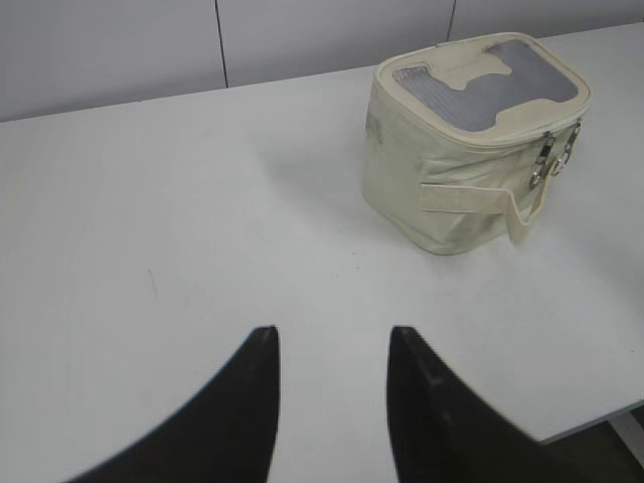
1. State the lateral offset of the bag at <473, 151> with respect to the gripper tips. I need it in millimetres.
112 mm to the right.
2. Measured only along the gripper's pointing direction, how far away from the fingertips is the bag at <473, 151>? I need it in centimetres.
Estimated 27.8 cm.
